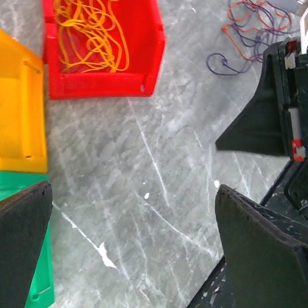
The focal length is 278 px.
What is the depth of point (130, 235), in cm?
32.5
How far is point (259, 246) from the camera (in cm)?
9.0
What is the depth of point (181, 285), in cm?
34.0
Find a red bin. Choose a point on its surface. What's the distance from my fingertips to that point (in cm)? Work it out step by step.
Where the fingertips would meet: at (133, 188), depth ≈ 14.9 cm
Red bin: at (99, 84), depth ≈ 29.7 cm
Ahead = object depth - fingertip depth = 29.7 - 14.9 = 14.8 cm
Right of the fingertips ≈ -4.3 cm
Down from the fingertips ≈ -9.4 cm
Straight-line distance = √(ahead² + right² + down²) = √(14.8² + (-4.3)² + (-9.4)²) = 18.1 cm
